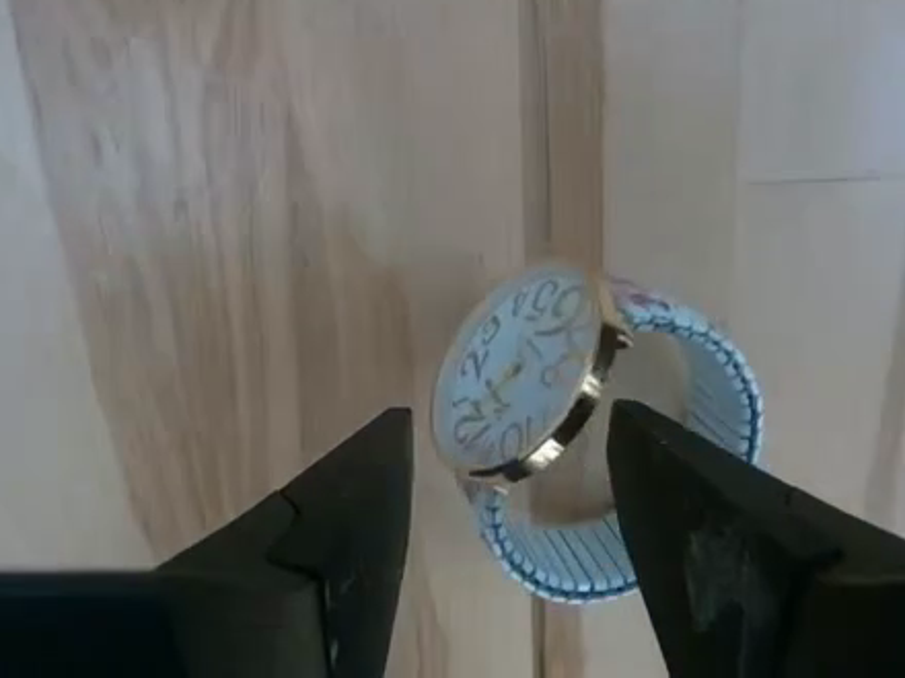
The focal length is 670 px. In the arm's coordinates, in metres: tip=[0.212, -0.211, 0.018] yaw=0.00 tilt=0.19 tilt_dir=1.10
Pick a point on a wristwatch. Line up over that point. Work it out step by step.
Wristwatch: pixel (529, 383)
Spot straight below the gripper: (518, 430)
Error right in the picture ≈ 0.001 m
Error up in the picture ≈ 0.009 m
Picture right, in the arm's axes = (cos(yaw), sin(yaw)) = (cos(0.00), sin(0.00)) = (1.000, 0.000)
Picture up, in the arm's axes = (-sin(yaw), cos(yaw)) = (0.000, 1.000)
Move = error right × picture right + error up × picture up = 0.001 × (1.000, 0.000) + 0.009 × (0.000, 1.000) = (0.001, 0.009) m
Goal = tip + move = (0.212, -0.211) + (0.001, 0.009) = (0.213, -0.202) m
Length of the move = √(0.001² + 0.009²) = 0.009 m
Lined up already (within 0.02 m)? 0.009 < 0.02, so yes
